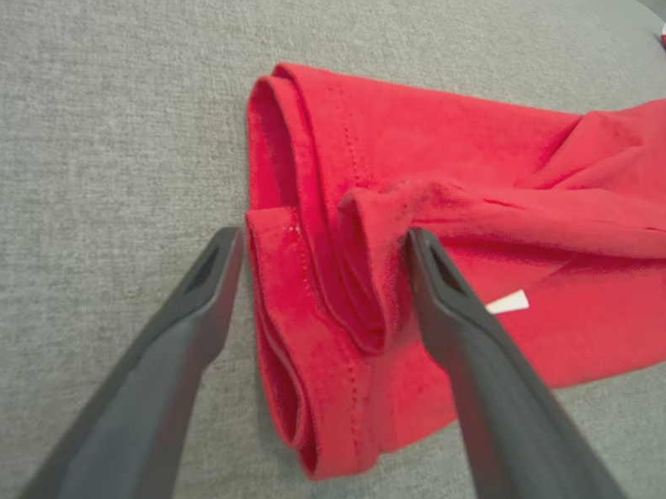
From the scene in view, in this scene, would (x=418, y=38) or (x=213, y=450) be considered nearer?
(x=213, y=450)

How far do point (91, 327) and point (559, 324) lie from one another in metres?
0.155

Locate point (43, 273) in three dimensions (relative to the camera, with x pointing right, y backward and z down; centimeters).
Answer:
(-6.8, -9.2, 0.6)

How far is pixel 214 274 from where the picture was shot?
8.5 centimetres

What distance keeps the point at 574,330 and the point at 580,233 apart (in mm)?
42

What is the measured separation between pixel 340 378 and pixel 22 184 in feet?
0.298

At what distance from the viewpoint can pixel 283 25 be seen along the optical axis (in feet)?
0.495

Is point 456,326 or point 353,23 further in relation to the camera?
point 353,23

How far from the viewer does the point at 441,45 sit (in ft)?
0.629

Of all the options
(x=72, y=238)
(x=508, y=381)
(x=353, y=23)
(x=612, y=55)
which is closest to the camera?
(x=508, y=381)

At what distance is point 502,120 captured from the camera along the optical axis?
0.172 meters

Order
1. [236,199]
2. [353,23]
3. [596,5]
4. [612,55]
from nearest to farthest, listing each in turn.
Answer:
[236,199]
[353,23]
[612,55]
[596,5]

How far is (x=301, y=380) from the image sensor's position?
93mm

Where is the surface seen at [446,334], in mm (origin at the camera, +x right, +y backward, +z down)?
(22, -80, 16)

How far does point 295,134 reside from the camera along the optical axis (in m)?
0.111

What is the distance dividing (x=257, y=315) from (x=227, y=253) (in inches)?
0.95

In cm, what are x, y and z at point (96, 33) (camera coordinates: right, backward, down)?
(-7.3, -11.5, -6.6)

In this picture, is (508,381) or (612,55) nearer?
(508,381)

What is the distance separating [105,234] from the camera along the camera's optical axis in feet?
0.327

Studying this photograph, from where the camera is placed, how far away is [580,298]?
16.8cm

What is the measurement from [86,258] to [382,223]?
73 millimetres

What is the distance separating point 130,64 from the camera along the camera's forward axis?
0.117 metres

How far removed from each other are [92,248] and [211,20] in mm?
91
